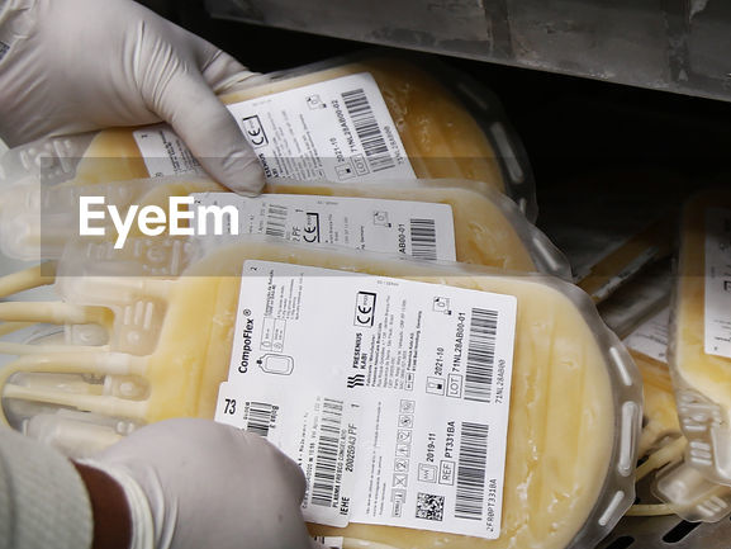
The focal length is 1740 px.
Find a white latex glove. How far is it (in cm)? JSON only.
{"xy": [227, 547], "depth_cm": 47.2}
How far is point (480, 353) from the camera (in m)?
0.527
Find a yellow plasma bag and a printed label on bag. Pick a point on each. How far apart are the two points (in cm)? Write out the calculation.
Yellow plasma bag: at (340, 386), depth ≈ 52.6 cm
Printed label on bag: at (378, 392), depth ≈ 52.4 cm
Offset in the image plane ≈ 1.2 cm
Depth offset = 52.6 - 52.4 = 0.2 cm
Distance = √(offset in the image plane² + depth offset²) = √(1.2² + 0.2²) = 1.2 cm
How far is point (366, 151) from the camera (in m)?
0.620
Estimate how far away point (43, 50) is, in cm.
62.8
